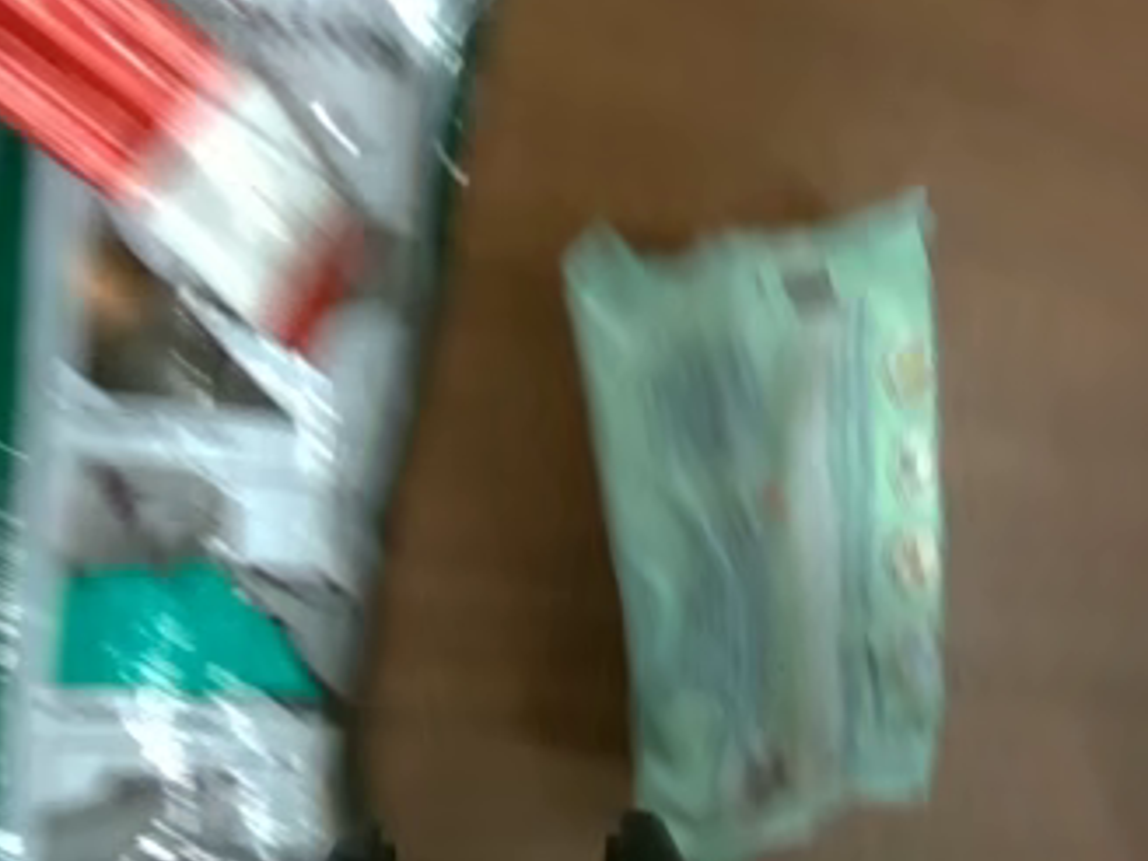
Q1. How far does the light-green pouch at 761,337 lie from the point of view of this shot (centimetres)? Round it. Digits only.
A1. 20

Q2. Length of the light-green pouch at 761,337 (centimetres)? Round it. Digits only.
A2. 12

